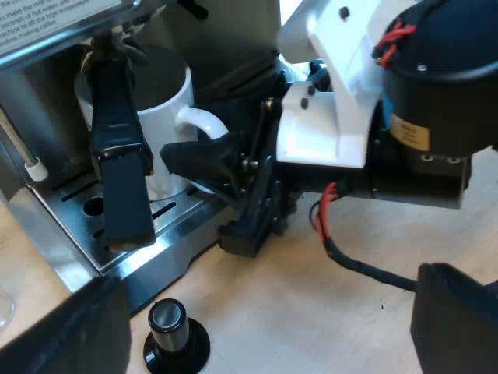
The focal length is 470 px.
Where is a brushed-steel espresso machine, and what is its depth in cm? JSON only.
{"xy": [50, 185], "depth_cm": 38.9}
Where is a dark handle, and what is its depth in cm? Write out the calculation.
Pixel: (121, 152)
Endpoints: (94, 158), (150, 149)
Size in pixels = √((150 − 94)² + (158 − 149)²) = 57 px
True size ≈ 2.6 cm
Distance = focal length × true size / size in pixels = 470 × 2.6 / 57 = 21.4 cm
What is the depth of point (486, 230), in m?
0.439
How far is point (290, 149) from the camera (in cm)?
26.2
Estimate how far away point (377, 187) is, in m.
0.263
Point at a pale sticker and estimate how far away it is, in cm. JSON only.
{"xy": [414, 135], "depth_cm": 22.0}
